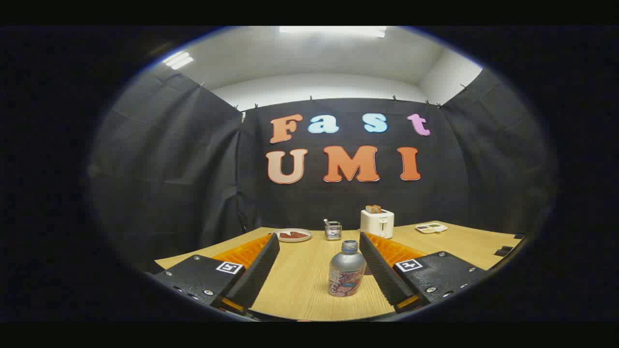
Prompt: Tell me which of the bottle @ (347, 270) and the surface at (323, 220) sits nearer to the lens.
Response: the bottle @ (347, 270)

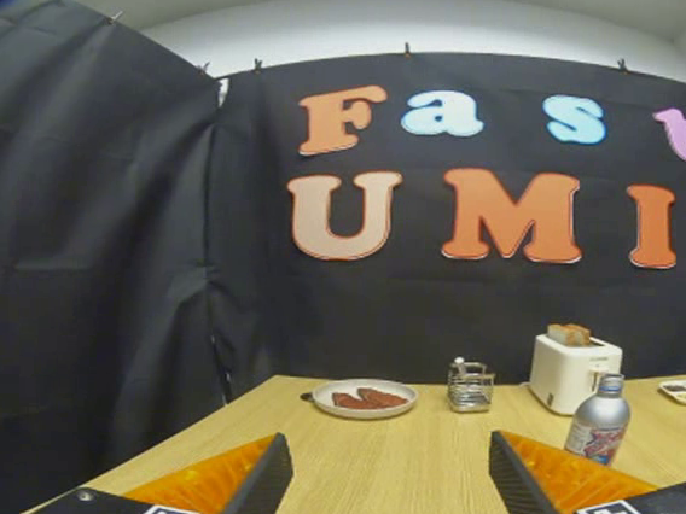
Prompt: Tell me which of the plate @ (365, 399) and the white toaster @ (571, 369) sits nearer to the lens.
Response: the white toaster

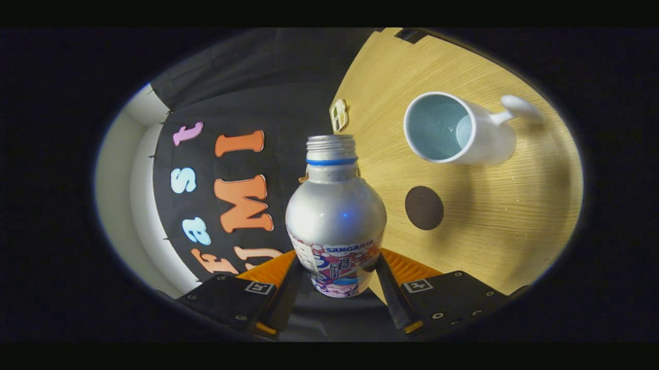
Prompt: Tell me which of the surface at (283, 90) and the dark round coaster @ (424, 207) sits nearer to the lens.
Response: the dark round coaster @ (424, 207)

